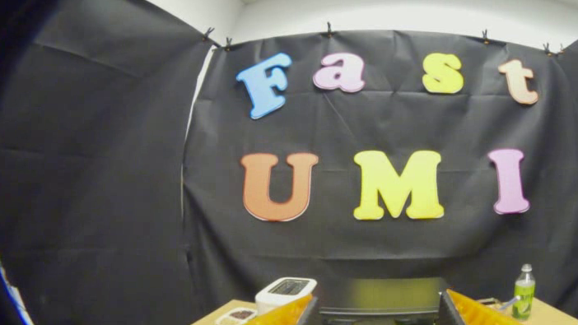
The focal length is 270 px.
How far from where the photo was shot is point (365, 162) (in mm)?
1027

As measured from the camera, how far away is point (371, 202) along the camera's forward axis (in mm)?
949

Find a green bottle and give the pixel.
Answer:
(524, 291)

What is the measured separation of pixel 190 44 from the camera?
1.284m

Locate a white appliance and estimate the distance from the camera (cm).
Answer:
(285, 290), 59.7 cm

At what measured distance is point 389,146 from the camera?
1.025 metres

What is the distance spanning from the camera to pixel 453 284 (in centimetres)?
73.1

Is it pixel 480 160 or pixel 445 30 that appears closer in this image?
pixel 480 160

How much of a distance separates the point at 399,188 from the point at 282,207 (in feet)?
1.503

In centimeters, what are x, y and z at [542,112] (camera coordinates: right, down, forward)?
(111.0, -33.7, 81.9)

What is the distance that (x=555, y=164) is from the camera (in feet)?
2.399

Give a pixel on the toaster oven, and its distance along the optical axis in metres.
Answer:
(380,296), 0.443 metres

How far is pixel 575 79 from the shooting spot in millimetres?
732

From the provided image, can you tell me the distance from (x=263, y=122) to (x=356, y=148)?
1.437 feet

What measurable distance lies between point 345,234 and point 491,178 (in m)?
0.629

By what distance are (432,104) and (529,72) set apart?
0.657 metres

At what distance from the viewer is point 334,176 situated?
1.030m

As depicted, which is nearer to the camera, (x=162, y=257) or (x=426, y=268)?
(x=426, y=268)

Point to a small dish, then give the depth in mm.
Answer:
(235, 318), 653 mm

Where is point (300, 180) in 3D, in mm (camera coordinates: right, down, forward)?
(42, 80, 1050)
